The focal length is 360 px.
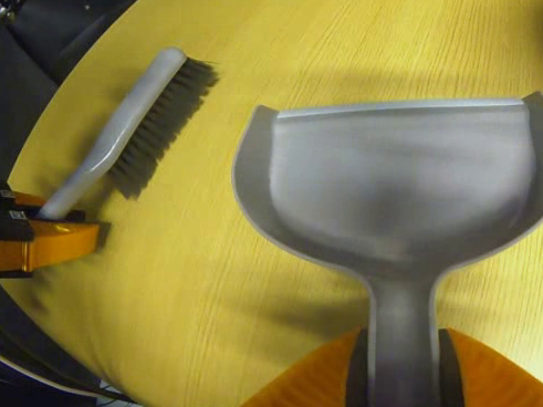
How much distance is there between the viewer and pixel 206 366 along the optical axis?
209 millimetres

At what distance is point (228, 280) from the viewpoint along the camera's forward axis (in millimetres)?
223

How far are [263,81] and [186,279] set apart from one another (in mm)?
184

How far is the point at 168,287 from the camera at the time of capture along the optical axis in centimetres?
24.0

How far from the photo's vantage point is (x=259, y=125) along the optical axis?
7.95 inches

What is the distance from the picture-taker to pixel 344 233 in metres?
0.17

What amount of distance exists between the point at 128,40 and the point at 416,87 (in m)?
0.40

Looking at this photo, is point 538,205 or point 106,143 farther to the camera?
point 106,143

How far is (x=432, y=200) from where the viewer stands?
162 mm

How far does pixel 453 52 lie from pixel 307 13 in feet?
0.51

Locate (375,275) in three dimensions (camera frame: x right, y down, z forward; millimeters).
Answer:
(41, 34, 137)

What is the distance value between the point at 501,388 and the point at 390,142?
0.477 feet

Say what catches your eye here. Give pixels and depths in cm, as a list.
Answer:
- broom (138, 119): 24.8 cm
- grey dustpan (405, 176): 17.1 cm

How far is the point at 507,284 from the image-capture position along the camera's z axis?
0.16m

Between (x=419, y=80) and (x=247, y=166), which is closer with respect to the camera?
(x=247, y=166)

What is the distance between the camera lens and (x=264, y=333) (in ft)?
0.66

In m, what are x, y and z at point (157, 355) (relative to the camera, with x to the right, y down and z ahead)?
(-0.092, 0.121, 0.227)

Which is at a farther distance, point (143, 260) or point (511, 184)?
point (143, 260)
